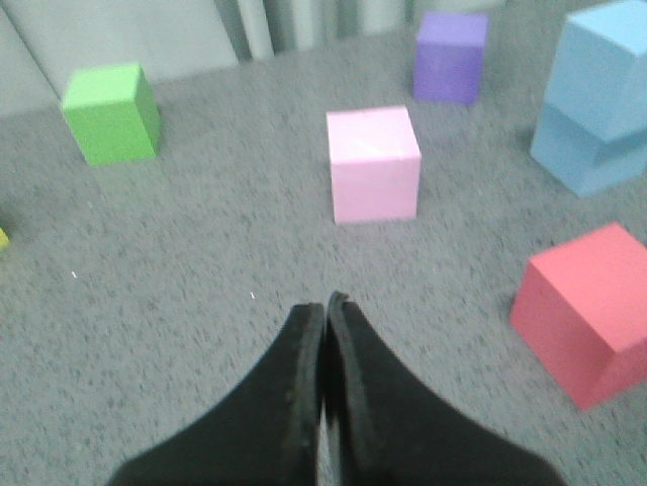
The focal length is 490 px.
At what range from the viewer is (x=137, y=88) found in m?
0.434

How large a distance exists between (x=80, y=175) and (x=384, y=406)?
440 mm

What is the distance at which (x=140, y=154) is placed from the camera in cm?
45.2

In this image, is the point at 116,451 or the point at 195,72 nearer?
the point at 116,451

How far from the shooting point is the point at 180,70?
556mm

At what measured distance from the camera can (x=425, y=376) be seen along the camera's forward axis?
288 millimetres

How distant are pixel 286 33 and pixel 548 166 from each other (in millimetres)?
345

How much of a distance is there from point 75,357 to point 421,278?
22.8 centimetres

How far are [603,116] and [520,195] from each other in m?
0.085

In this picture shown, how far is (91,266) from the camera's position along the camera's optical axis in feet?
1.199

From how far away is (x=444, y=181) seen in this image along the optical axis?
0.406 meters

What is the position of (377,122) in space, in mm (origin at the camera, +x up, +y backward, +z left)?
(73, -367, -39)

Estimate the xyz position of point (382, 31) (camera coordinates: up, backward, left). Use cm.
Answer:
(22.8, -60.4, -7.1)

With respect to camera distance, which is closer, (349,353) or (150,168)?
(349,353)

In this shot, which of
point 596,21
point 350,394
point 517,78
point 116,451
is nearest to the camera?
point 350,394

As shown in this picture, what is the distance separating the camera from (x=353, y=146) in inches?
13.74

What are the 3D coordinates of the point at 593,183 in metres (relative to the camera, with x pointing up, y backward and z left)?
(0.028, -0.380, -0.205)

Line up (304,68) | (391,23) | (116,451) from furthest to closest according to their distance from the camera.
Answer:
(391,23)
(304,68)
(116,451)

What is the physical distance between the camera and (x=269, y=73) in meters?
0.551

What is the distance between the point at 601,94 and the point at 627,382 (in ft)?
0.578

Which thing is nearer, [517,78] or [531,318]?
[531,318]

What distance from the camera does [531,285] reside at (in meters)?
0.275

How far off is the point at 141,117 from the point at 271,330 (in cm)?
23.1
